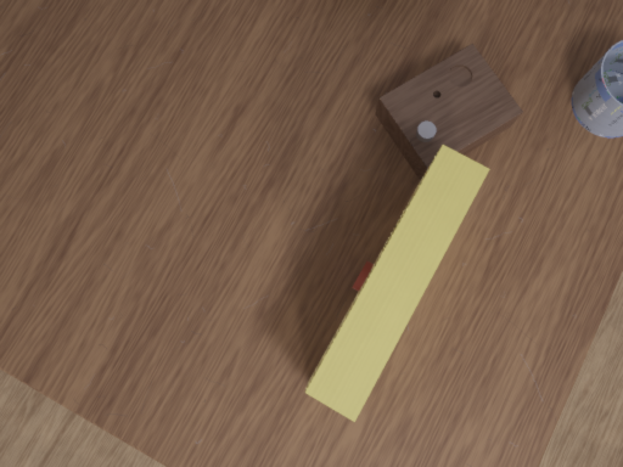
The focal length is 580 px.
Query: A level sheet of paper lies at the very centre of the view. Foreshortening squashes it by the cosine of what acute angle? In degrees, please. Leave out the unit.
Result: 12
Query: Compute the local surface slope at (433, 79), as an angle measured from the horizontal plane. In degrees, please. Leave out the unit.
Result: 0
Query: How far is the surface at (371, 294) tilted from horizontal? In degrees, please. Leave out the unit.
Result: 0
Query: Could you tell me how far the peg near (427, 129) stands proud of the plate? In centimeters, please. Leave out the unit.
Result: 1
